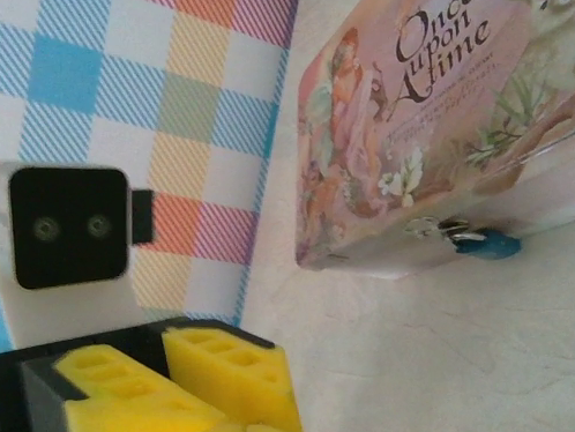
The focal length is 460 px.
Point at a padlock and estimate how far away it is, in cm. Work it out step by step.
Location: (488, 244)
Edge pixels: (454, 244), (521, 244)
Size in the image = 521 - 454 = 67 px
Actual size: about 3.6 cm
Depth = focal length * actual size / size in the image = 460 * 3.6 / 67 = 24.7 cm
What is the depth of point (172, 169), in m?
0.686
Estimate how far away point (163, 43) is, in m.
0.657
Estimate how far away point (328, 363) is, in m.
0.449
